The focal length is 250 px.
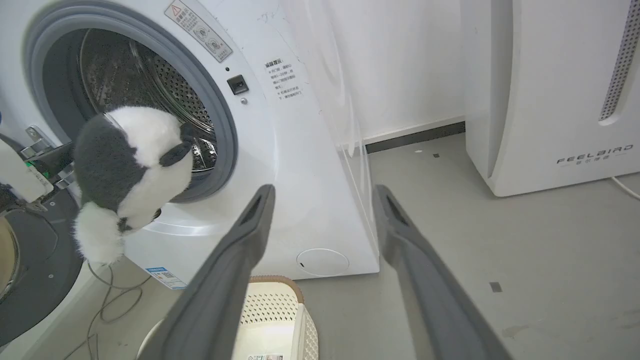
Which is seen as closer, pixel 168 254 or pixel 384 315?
pixel 384 315

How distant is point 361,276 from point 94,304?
3.139 feet

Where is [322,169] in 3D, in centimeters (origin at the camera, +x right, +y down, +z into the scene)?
(0.6, -1.3, 37.3)

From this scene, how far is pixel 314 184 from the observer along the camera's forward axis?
1.288 ft

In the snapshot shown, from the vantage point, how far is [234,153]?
39.7cm

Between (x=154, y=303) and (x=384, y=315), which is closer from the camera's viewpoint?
(x=384, y=315)

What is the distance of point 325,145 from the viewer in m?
0.35

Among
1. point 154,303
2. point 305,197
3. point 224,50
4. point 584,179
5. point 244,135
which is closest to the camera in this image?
point 224,50

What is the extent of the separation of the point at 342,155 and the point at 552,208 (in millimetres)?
513

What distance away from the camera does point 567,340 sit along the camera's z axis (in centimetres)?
36.3

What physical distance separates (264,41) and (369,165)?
2.175 ft

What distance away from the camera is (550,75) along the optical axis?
1.276 feet

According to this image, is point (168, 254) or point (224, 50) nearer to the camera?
point (224, 50)

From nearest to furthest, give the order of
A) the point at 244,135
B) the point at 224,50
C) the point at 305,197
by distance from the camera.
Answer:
the point at 224,50, the point at 244,135, the point at 305,197

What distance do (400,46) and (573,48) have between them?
16.22 inches

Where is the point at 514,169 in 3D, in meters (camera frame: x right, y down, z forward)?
(0.428, -0.017, 0.526)

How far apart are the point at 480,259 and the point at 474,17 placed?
477mm

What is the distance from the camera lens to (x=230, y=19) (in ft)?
0.85

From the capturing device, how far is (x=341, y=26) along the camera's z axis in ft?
2.23

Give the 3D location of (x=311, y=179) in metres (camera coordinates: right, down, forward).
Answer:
(-0.011, 0.003, 0.386)

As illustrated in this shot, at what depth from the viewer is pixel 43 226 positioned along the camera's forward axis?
0.43 meters

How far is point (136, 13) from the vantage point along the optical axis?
284 millimetres
